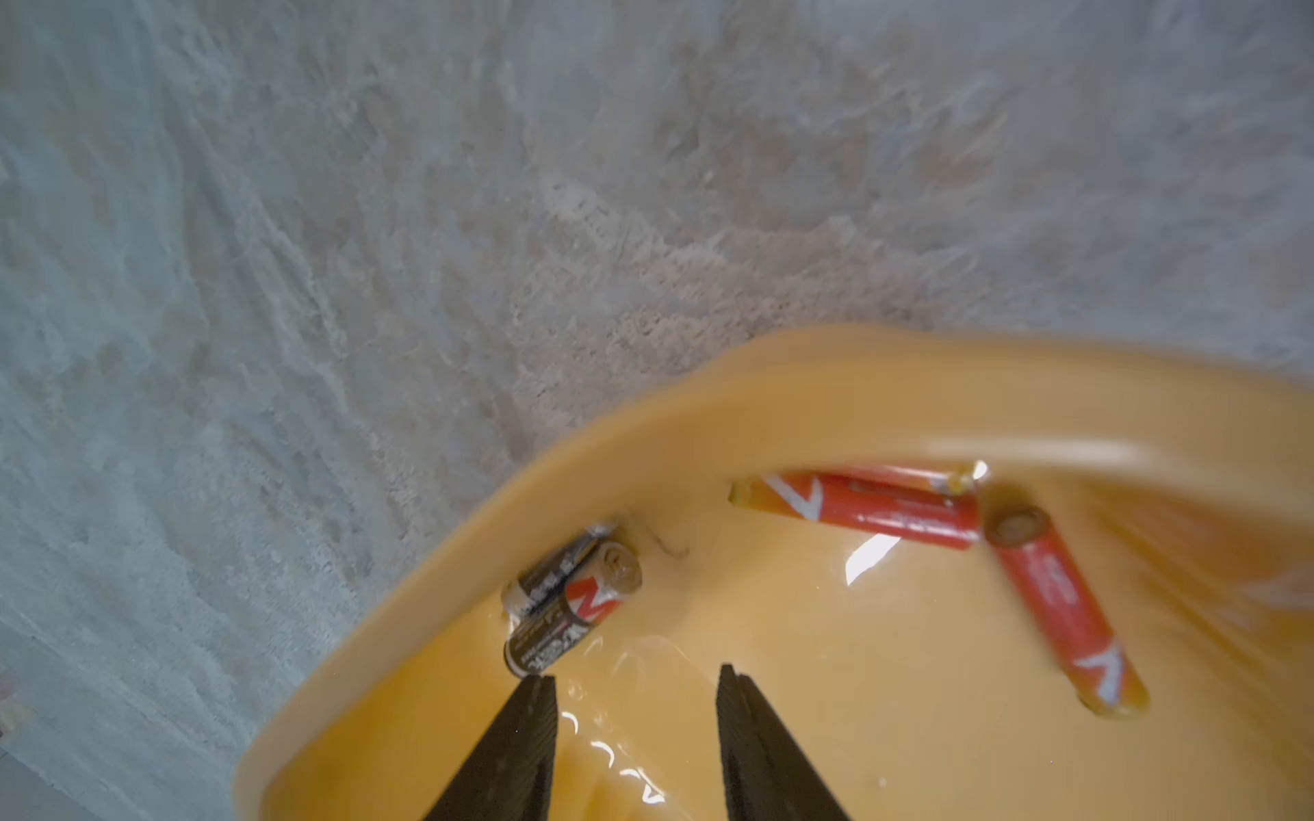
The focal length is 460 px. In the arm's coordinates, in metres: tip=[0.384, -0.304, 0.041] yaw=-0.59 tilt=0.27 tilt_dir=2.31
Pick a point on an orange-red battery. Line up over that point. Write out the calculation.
Orange-red battery: at (1028, 545)
Where the gripper would land: (665, 604)
Error right in the picture ≈ 0.067 m
Error up in the picture ≈ 0.033 m
Picture right, in the arm's axes = (cos(yaw), sin(yaw)) = (cos(-0.59), sin(-0.59)) = (0.831, -0.556)
Picture up, in the arm's axes = (-sin(yaw), cos(yaw)) = (0.556, 0.831)
Move = error right * picture right + error up * picture up = 0.067 * (0.831, -0.556) + 0.033 * (0.556, 0.831) = (0.074, -0.010) m
New position = tip + move = (0.384, -0.304) + (0.074, -0.010) = (0.458, -0.314) m
Distance to move = sqrt(0.074^2 + (-0.010)^2) = 0.075 m
Lined up to begin with (within 0.02 m)? 0.075 >= 0.02, so no
